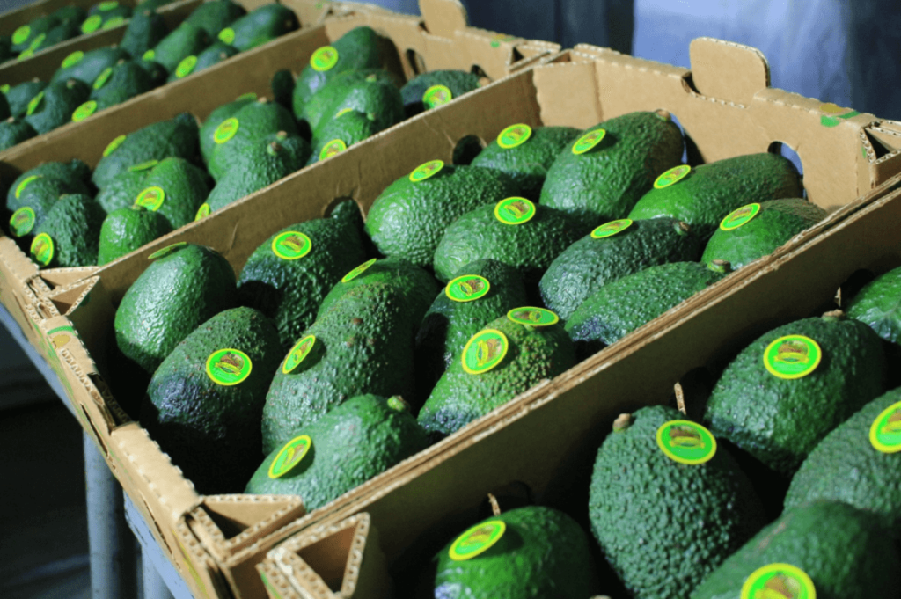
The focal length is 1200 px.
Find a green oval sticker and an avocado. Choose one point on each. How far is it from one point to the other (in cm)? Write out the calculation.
Green oval sticker: at (792, 357), depth ≈ 51.2 cm
Avocado: at (215, 398), depth ≈ 59.9 cm
Difference across the image ≈ 26.4 cm
Depth difference = 59.9 − 51.2 = 8.7 cm
Total distance = √(difference across the image² + depth difference²) = √(26.4² + 8.7²) = 27.8 cm
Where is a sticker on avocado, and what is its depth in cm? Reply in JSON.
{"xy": [685, 441], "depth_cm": 48.9}
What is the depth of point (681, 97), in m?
0.769
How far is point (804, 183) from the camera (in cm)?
70.1
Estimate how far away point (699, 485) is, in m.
0.477
